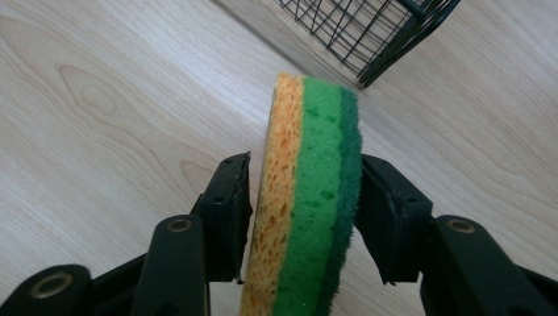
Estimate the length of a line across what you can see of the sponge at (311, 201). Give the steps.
Physical size ≈ 2.6 cm
Edges: (259, 193), (354, 208)
Size in pixels = √((354 - 259)² + (208 - 193)²) = 96 px
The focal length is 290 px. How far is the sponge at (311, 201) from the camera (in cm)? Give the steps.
Distance from the camera = focal length · physical size / size in pixels = 290 · 2.6 / 96 = 7.9 cm
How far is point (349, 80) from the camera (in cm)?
18.3
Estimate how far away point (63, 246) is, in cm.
17.0
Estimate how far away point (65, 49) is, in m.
0.179
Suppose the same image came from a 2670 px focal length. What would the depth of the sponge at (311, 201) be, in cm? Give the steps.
Distance from the camera = focal length · physical size / size in pixels = 2670 · 2.6 / 96 = 72.3 cm
